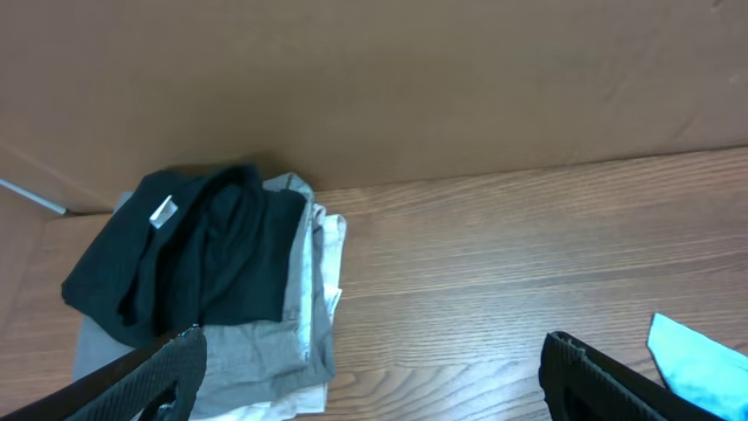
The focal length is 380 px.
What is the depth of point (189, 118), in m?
0.394
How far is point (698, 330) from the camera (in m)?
0.430
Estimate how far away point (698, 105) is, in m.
0.453
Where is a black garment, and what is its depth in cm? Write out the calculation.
Pixel: (195, 270)
Endpoints: (79, 263), (289, 250)
Size in pixels = sqrt((289 - 79)^2 + (263 - 250)^2) = 210 px
True size: about 20.8 cm
Distance = focal length * true size / size in pixels = 380 * 20.8 / 210 = 37.6 cm
